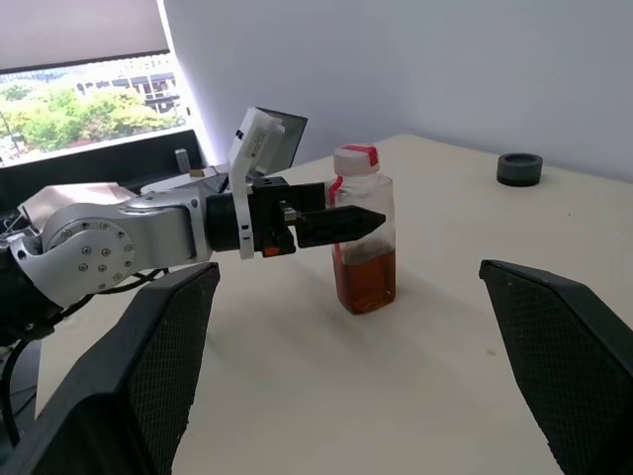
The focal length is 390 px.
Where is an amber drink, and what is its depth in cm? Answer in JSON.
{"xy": [364, 279], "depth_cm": 35.9}
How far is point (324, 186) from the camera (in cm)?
33.4
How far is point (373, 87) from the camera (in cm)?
87.6
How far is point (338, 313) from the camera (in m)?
0.378
